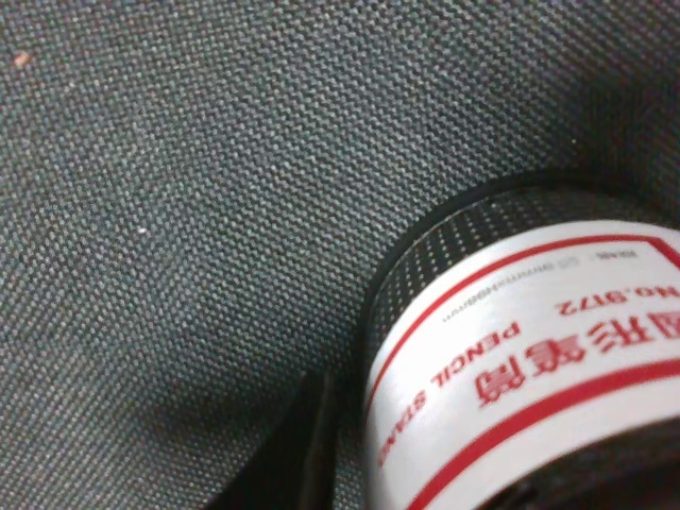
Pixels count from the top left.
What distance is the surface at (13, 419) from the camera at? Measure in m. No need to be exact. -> That's 0.15 m.
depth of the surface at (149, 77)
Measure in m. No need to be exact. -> It's 0.12 m away.
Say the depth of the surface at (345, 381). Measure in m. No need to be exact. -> About 0.15 m.
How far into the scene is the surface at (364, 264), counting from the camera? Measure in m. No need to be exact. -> The surface at (364, 264) sits about 0.14 m away.
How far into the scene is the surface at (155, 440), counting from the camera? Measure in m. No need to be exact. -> Somewhere near 0.15 m.
